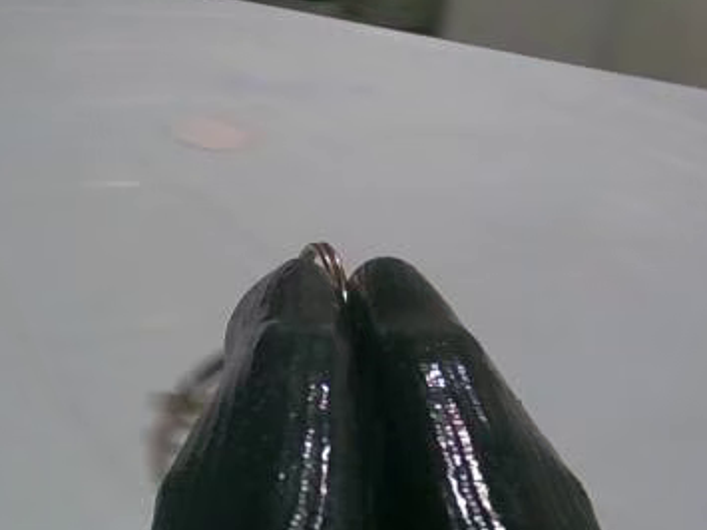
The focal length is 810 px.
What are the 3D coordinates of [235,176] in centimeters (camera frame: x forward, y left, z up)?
(38.5, 5.7, 4.3)

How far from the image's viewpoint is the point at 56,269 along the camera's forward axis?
0.280 meters

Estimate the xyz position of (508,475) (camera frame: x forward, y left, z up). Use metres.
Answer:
(0.065, -0.012, -0.017)

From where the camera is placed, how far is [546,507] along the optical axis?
0.212 feet

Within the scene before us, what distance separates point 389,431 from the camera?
0.227 ft

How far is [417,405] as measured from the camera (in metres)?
0.069

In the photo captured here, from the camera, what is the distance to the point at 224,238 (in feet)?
1.071

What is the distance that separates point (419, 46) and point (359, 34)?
0.062m

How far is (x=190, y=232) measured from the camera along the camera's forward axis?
1.070 ft

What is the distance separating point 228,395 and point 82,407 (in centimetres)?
16.8

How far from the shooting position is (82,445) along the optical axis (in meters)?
0.208

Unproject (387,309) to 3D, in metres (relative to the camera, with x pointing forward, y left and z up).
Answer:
(0.081, -0.003, -0.004)

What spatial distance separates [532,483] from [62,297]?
0.230m

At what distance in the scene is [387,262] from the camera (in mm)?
95

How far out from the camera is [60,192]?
335 millimetres

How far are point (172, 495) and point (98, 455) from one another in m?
0.156
